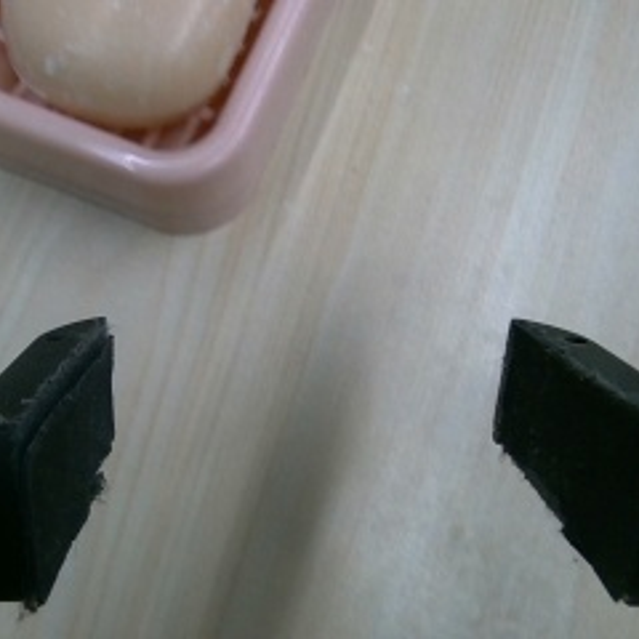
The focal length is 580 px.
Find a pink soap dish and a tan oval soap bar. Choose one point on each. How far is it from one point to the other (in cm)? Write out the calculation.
Pink soap dish: pixel (174, 177), depth: about 12.4 cm
Tan oval soap bar: pixel (123, 59), depth: about 12.0 cm
Offset across the image: about 2.6 cm
Depth offset = 12.4 - 12.0 = 0.4 cm
Total distance = sqrt(offset across the image^2 + depth offset^2) = sqrt(2.6^2 + 0.4^2) = 2.6 cm
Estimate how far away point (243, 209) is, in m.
0.15
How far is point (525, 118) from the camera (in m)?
0.16
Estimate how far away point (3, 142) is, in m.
0.14
